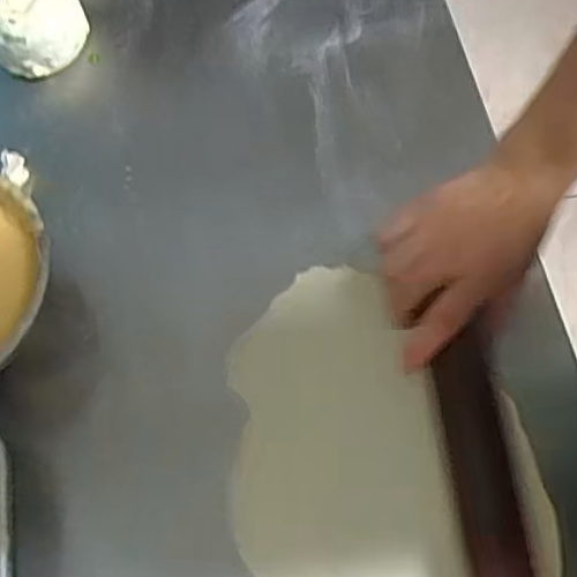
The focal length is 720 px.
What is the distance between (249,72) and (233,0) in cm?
9.4

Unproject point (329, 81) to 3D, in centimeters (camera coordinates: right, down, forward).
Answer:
(3.4, -17.0, 57.4)

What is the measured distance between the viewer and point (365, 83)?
22.58 inches

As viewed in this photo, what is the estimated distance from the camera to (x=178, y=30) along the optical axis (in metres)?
0.613

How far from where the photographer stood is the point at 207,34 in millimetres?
612

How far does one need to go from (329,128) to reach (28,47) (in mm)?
258

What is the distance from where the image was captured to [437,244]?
0.424 m

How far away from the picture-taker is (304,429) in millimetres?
465

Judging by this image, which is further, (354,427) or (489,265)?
(354,427)

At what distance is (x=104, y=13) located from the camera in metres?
0.647

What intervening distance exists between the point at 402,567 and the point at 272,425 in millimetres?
113

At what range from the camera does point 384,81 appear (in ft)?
1.887

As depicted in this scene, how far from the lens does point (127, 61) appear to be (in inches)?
24.23

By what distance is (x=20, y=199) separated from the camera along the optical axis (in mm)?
483

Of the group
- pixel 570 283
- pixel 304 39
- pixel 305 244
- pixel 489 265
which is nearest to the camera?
pixel 489 265

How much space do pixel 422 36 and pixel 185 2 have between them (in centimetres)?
21.6

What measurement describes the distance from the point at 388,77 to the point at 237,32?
0.143m

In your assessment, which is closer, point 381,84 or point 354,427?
point 354,427

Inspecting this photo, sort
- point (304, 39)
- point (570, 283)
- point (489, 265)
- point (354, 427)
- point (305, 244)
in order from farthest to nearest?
point (570, 283) > point (304, 39) > point (305, 244) > point (354, 427) > point (489, 265)

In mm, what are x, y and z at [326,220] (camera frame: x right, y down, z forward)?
(28, -51, 537)

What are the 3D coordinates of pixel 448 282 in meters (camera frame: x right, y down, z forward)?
(0.095, -0.004, 0.423)

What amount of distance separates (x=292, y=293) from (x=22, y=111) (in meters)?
0.302

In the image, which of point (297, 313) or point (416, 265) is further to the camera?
point (297, 313)
